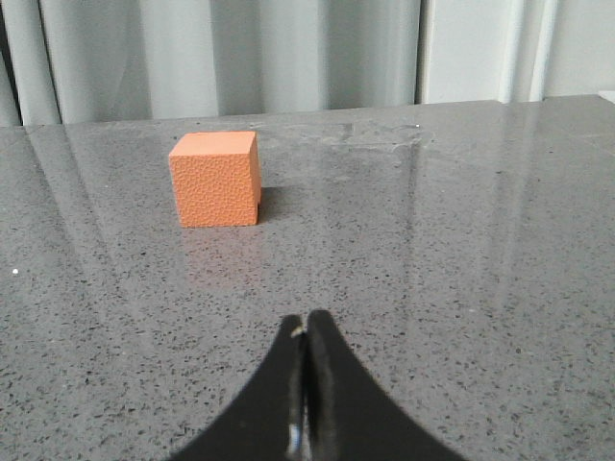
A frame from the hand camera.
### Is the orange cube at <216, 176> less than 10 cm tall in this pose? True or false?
True.

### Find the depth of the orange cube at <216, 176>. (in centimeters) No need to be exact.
35 cm.

